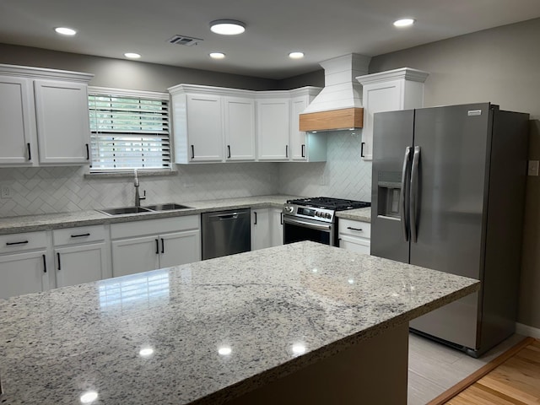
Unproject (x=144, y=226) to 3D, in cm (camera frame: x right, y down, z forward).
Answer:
(-117, 22, 373)

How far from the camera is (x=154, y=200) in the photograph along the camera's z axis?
14.6 feet

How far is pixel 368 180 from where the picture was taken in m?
4.22

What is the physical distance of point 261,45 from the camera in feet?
11.8

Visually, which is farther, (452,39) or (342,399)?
(452,39)

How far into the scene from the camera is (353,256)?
6.68 ft

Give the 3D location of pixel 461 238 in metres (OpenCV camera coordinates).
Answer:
(1.35, 0.25, 2.80)

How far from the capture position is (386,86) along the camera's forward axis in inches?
142

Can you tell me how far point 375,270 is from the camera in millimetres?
1769

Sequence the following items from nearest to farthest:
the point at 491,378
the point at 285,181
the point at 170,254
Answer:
the point at 491,378
the point at 170,254
the point at 285,181

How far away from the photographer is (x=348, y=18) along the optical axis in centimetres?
288

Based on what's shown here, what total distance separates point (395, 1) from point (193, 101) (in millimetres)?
2359

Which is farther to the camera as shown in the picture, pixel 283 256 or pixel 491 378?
pixel 491 378

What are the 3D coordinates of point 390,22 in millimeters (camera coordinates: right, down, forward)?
(897, -1344, 2979)

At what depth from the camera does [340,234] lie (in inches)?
148

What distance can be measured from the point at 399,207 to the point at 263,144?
6.76 ft

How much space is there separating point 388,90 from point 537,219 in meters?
1.60

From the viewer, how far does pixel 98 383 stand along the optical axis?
0.91 metres

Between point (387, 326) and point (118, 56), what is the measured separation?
3786mm

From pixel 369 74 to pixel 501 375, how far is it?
2.81 metres

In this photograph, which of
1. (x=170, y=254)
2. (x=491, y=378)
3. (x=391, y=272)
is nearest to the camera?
(x=391, y=272)

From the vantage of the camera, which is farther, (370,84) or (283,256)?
(370,84)

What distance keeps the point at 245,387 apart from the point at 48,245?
2.94m
